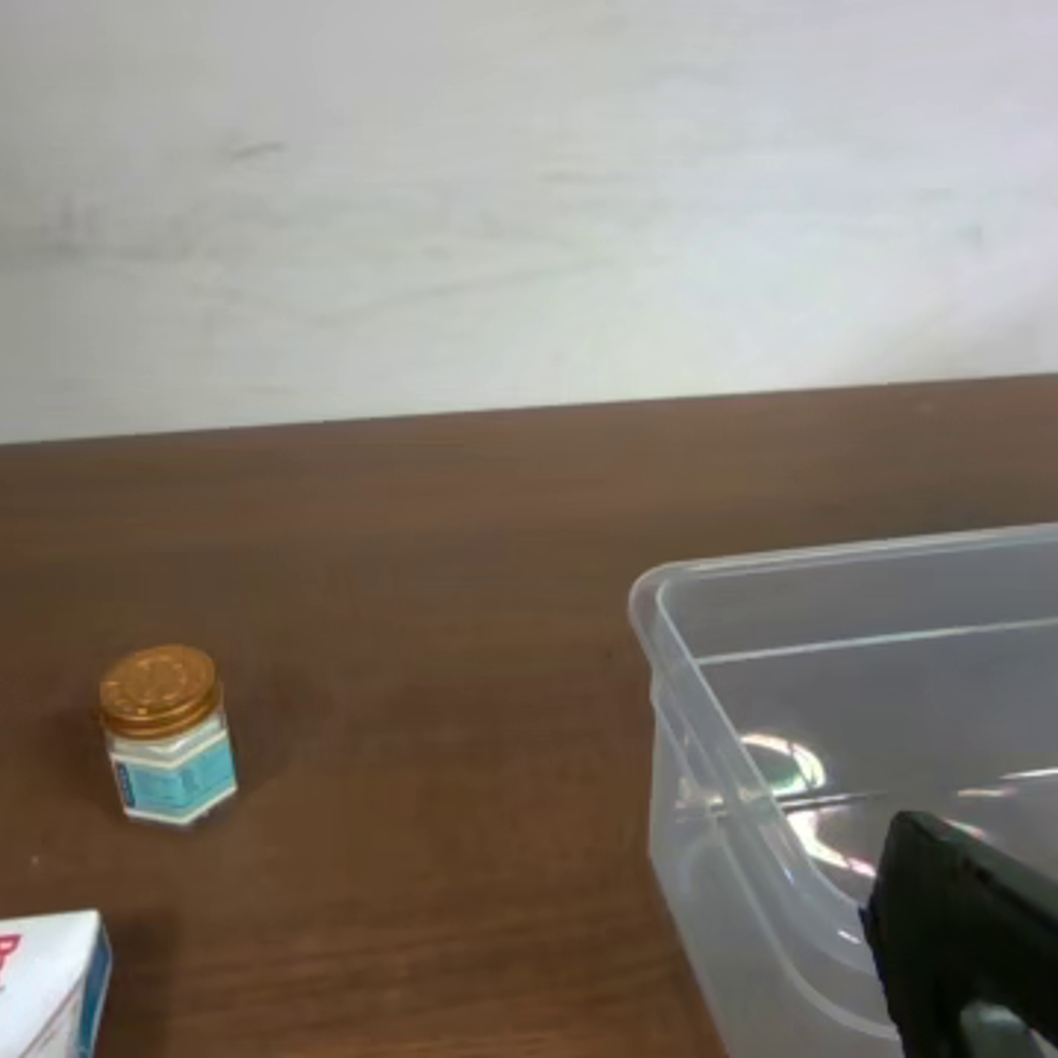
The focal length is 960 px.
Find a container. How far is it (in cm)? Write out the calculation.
Pixel: (160, 692)
Edge pixels: (147, 649), (190, 823)
Apparent span = sqrt((190 - 147)^2 + (823 - 649)^2) = 179 px
Real span: about 6.0 cm
Distance = focal length * real span / apparent span = 960 * 6.0 / 179 = 32.2 cm
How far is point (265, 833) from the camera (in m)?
0.322
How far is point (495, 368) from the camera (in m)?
0.621
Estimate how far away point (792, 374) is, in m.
0.641
